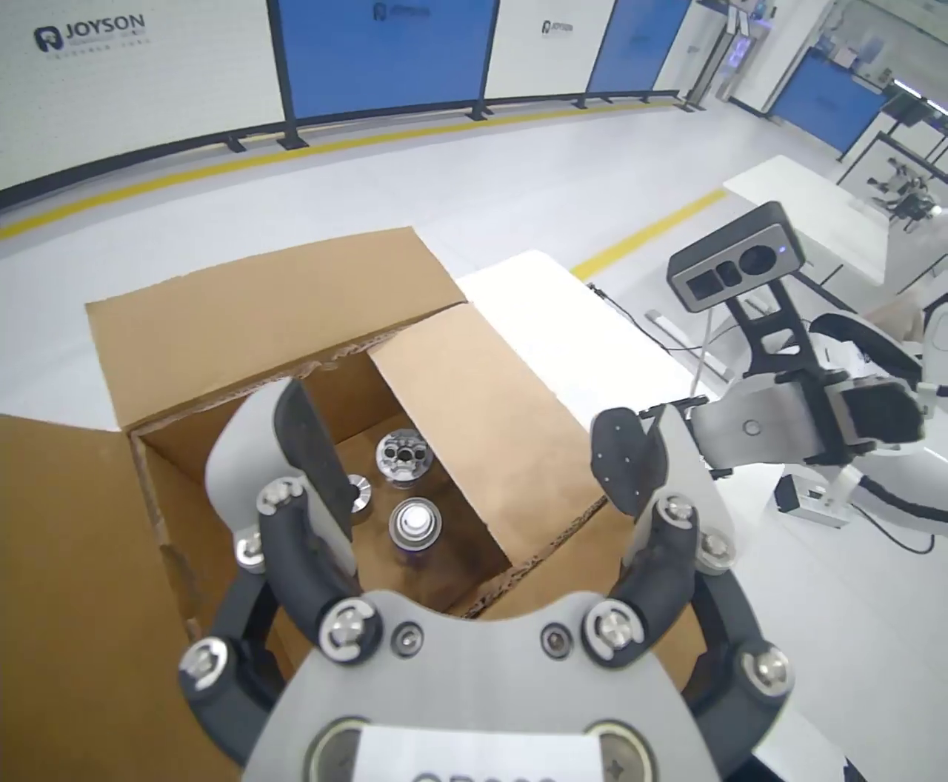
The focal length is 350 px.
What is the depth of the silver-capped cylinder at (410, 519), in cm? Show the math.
Physical size: about 4.4 cm
Edge pixels: (398, 504), (433, 545)
Size in pixels = sqrt((433 - 398)^2 + (545 - 504)^2) = 54 px
Distance from the camera = focal length * physical size / size in pixels = 350 * 4.4 / 54 = 28.5 cm
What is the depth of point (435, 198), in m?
1.950
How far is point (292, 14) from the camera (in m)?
1.554
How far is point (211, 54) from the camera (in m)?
1.449
